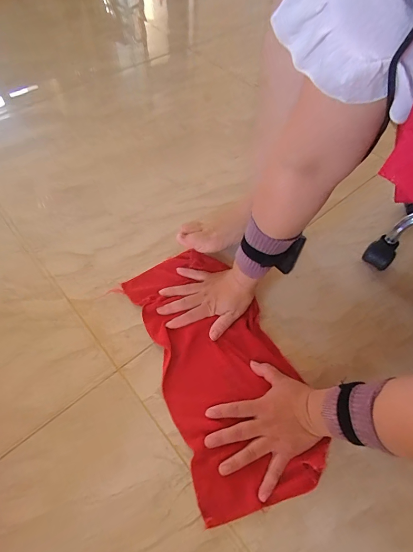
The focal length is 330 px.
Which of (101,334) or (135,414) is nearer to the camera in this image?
(135,414)

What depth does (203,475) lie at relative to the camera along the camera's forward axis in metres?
0.448

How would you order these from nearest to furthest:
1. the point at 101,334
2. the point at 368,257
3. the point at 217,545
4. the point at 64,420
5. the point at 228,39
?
the point at 217,545
the point at 64,420
the point at 101,334
the point at 368,257
the point at 228,39

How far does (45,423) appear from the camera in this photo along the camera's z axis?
485mm

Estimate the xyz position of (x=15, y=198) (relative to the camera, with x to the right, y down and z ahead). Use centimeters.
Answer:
(-41.0, -16.6, 70.9)

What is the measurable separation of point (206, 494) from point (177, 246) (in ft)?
1.362

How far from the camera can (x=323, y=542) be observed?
413 millimetres

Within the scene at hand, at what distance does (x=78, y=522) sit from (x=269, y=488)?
0.818 feet

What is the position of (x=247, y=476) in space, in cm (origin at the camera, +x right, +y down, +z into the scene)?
(5.5, 27.1, 44.7)

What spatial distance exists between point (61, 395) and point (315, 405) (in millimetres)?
375

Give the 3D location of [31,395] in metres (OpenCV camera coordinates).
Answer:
(-0.268, 0.182, 0.507)

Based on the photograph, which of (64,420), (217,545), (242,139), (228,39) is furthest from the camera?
(228,39)

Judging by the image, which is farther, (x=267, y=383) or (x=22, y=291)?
(x=22, y=291)

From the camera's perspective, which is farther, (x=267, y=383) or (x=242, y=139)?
(x=242, y=139)

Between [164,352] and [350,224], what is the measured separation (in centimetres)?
46.5

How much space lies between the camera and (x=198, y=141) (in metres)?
0.844

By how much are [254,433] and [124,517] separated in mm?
199

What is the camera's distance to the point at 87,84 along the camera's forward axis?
0.940 m

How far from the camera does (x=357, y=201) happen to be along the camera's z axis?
71.7cm

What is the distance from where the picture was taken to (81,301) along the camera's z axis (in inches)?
23.44

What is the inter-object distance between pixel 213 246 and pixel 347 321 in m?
0.273

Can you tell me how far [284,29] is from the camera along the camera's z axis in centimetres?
28.3

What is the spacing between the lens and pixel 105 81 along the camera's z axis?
37.12 inches
